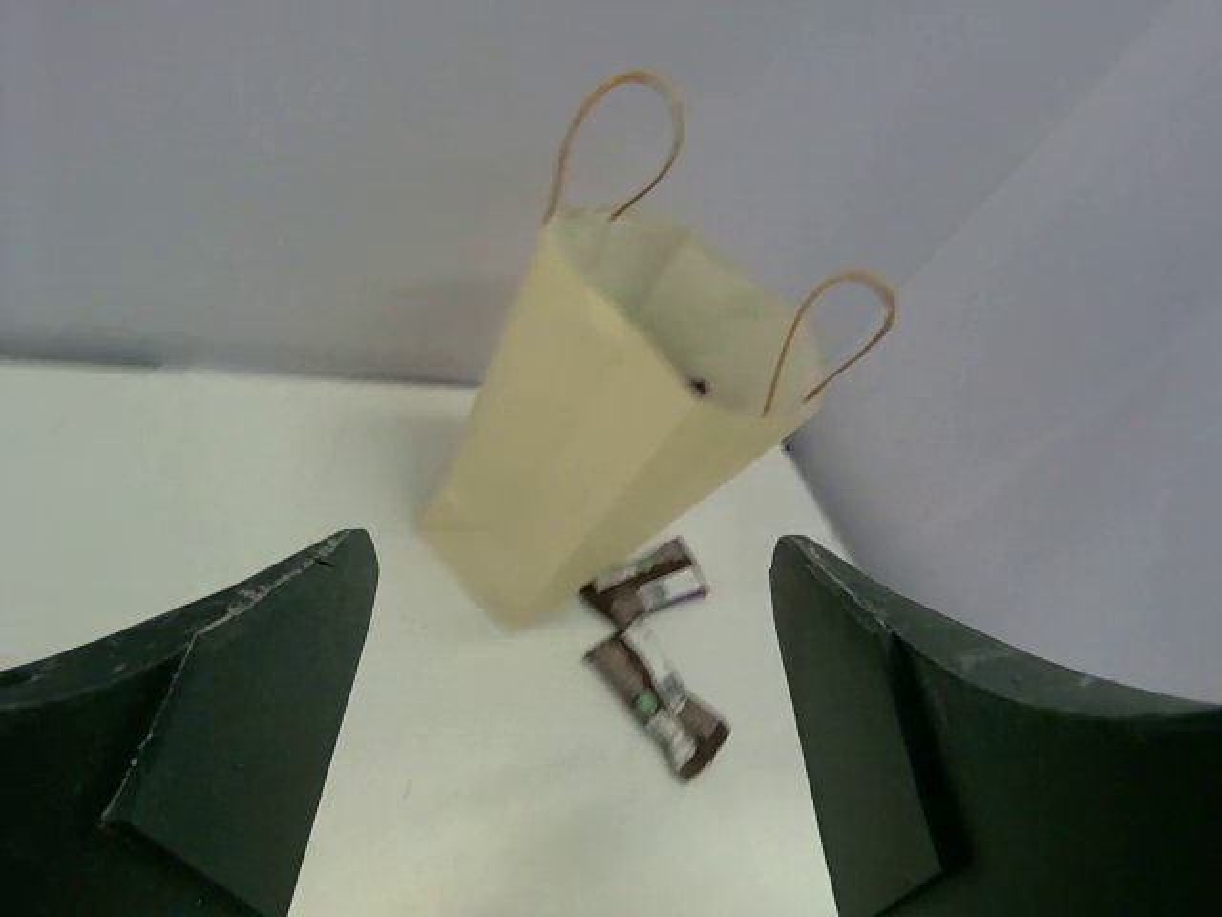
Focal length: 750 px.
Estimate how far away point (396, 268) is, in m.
0.604
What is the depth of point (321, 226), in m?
0.548
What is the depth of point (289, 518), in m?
0.558
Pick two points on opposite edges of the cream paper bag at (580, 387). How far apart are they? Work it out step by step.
Physical span: about 31.3 cm
Edges: (435, 547), (709, 246)
Span in the image = sqrt((709 - 435)^2 + (547 - 246)^2) = 407 px
